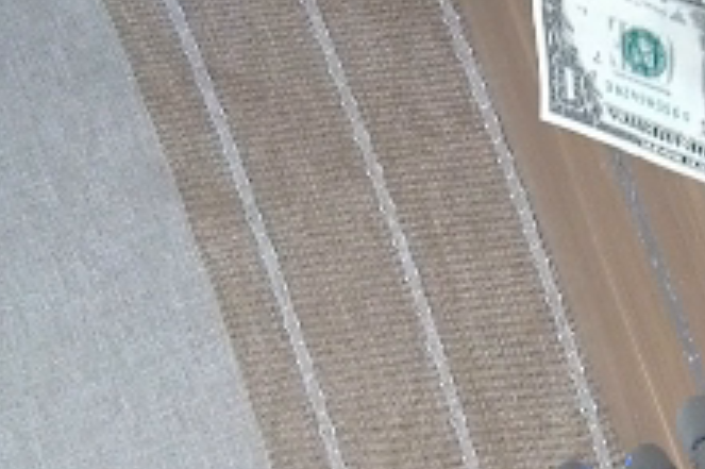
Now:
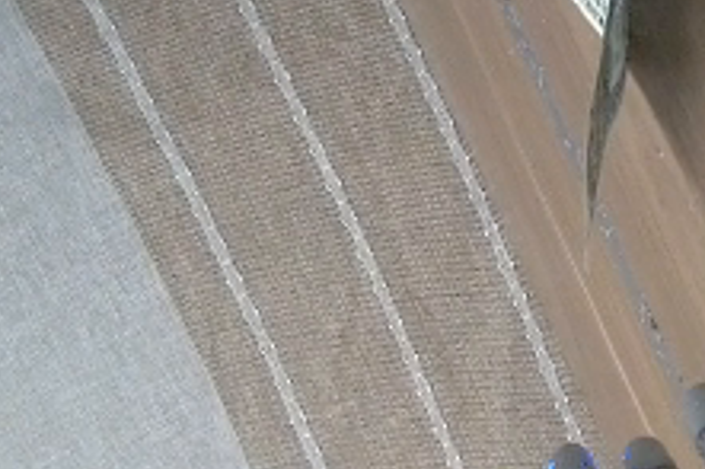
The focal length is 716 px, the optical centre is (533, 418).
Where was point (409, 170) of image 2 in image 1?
[489, 268]
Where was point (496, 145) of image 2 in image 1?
[579, 252]
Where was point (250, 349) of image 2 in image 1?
[310, 430]
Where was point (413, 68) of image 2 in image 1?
[503, 170]
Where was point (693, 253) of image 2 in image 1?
out of view
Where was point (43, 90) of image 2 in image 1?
[150, 165]
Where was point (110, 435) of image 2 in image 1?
out of view
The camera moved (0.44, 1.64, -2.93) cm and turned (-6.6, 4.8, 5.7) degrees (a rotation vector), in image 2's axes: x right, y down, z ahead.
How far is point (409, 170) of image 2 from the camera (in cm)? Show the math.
In image 1: (489, 268)
Lens distortion: small, but non-square pixels can throw off triangulation
Depth by eye ≈ 61.0 cm
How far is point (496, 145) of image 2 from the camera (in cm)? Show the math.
In image 1: (579, 252)
Lens distortion: small, but non-square pixels can throw off triangulation
Depth by eye ≈ 50.3 cm
